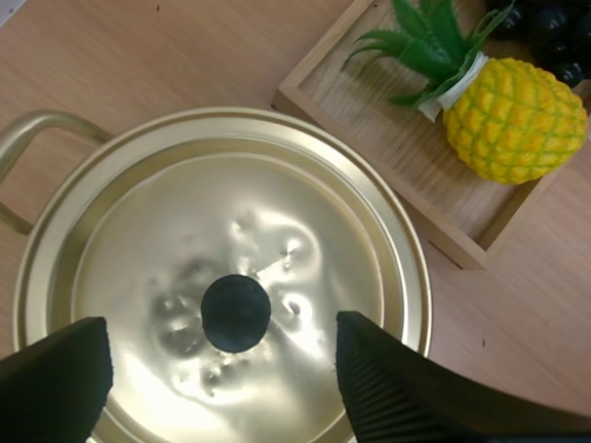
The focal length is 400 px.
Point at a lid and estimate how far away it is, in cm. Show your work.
Pixel: (242, 193)
Edge pixels: (14, 298), (430, 298)
Apparent size = 430 - 14 = 416 px
Physical size: about 17.2 cm
Distance = focal length * physical size / apparent size = 400 * 17.2 / 416 = 16.5 cm
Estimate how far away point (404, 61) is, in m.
0.207
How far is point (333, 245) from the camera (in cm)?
17.4
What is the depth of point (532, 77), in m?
0.194
